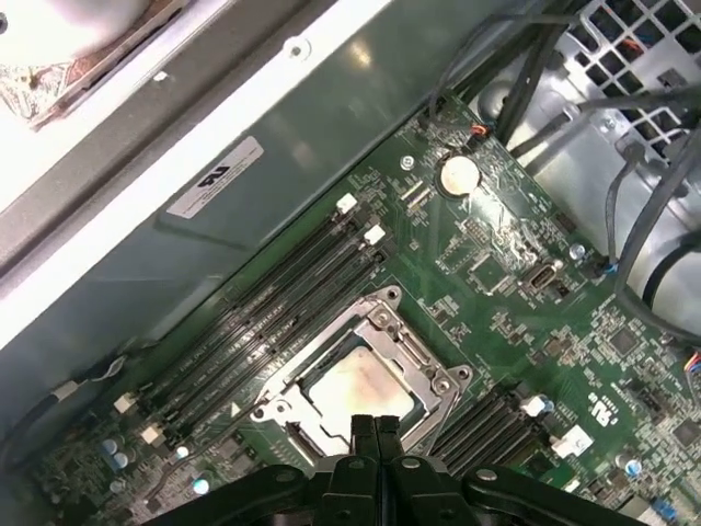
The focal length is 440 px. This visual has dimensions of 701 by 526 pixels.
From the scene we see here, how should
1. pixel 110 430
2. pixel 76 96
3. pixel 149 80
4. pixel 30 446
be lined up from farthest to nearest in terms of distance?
pixel 76 96
pixel 110 430
pixel 30 446
pixel 149 80

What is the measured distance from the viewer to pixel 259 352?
0.23 meters

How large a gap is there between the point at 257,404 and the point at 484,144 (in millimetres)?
180

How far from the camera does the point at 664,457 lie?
0.23 m

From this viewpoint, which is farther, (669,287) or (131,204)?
(669,287)

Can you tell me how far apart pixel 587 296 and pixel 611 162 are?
78 millimetres

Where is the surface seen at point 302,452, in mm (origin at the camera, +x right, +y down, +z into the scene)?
(-23, 93, 219)

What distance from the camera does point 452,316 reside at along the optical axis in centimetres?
22.7

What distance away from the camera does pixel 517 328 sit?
0.23 meters

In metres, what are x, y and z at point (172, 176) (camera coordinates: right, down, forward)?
(-0.033, -0.017, 0.081)

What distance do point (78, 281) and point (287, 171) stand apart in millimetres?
92

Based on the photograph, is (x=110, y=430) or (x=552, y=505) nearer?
(x=552, y=505)

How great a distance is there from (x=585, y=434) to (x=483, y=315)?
8.2 centimetres

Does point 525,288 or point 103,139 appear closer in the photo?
point 103,139

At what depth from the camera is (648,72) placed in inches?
7.98

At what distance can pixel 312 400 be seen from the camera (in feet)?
0.73

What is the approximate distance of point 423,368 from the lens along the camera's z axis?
22.4 centimetres

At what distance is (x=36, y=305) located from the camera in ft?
0.26

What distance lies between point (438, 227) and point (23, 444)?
8.63 inches

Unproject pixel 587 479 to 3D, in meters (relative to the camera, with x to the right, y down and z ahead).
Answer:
(0.126, 0.111, 0.226)

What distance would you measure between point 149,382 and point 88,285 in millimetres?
127

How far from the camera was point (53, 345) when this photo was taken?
13.7 centimetres

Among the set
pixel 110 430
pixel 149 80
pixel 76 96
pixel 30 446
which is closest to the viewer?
pixel 149 80
